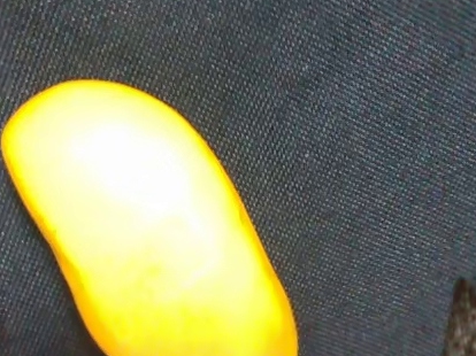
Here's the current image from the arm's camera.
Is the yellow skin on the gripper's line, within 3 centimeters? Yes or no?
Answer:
yes
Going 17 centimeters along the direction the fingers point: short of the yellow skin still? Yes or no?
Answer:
no
